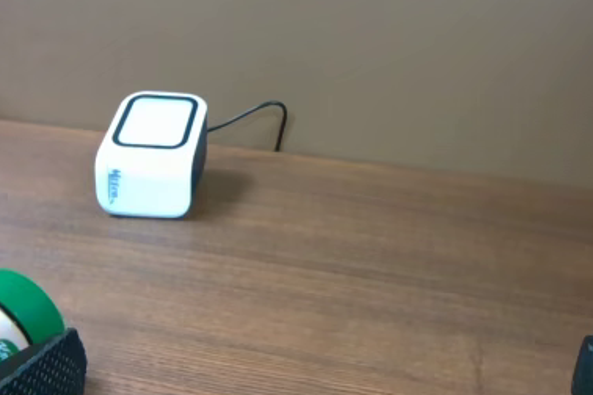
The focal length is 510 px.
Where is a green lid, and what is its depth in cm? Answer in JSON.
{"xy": [5, 286], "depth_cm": 28.6}
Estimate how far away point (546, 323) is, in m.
0.39
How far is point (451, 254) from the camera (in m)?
0.47
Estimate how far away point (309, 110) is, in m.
0.62
